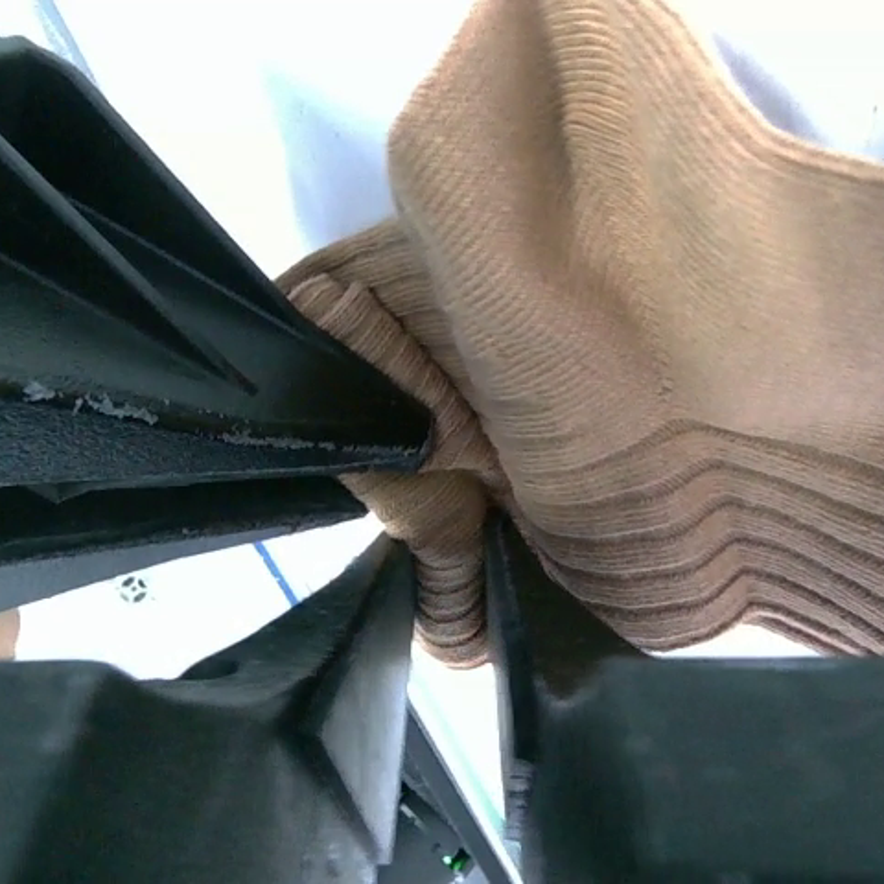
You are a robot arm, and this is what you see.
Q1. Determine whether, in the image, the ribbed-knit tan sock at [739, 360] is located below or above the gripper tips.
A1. Above

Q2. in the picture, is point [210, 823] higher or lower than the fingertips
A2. Lower

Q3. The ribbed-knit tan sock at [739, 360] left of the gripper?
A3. No

